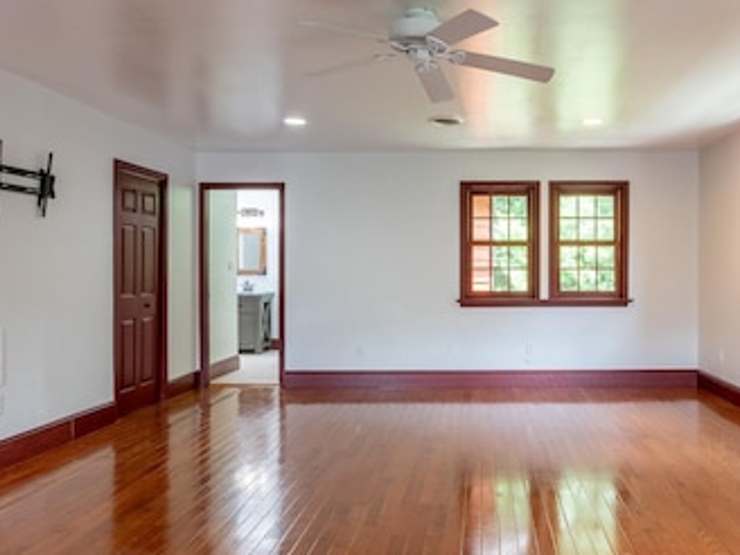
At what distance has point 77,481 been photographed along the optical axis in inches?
170

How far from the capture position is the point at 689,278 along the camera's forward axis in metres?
6.95

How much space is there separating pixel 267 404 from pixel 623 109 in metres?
3.97

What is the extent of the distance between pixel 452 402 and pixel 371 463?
2066 mm

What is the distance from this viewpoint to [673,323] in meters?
6.97

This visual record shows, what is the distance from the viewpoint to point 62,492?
4.10 m

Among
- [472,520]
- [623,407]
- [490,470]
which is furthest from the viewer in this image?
[623,407]

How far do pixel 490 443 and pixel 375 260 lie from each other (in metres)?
2.89

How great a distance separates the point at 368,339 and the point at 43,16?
4.48m

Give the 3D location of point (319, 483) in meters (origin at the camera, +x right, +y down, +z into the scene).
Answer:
(-0.27, 1.17, 4.11)

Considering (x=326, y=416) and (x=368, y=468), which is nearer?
(x=368, y=468)

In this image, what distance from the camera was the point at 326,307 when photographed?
742 cm

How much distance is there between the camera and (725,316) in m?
6.22

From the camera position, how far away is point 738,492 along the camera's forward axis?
3631 millimetres

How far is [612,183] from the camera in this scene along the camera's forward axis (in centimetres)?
703

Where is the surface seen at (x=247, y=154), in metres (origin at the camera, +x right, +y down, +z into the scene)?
(-1.21, -1.25, 7.47)

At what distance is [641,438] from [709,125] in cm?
270

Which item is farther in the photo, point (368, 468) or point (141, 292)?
point (141, 292)

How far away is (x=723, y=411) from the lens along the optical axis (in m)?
5.70

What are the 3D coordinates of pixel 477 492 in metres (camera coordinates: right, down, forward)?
(0.59, 1.17, 3.82)

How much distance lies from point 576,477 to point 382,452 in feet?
4.37

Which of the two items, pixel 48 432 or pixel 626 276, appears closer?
pixel 48 432

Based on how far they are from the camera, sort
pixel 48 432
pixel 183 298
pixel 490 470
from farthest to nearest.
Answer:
pixel 183 298 > pixel 48 432 > pixel 490 470
